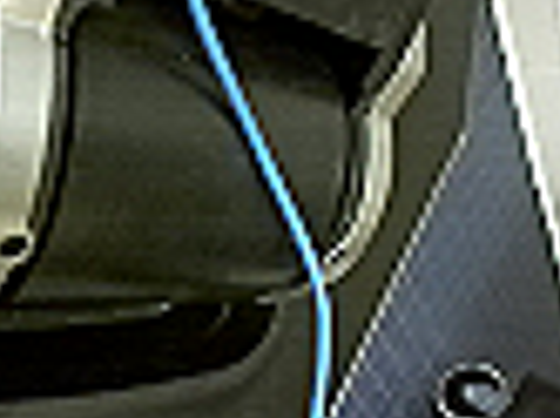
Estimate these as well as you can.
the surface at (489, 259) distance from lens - 1362 mm
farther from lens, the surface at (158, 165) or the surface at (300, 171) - the surface at (300, 171)
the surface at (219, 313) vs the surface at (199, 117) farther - the surface at (219, 313)
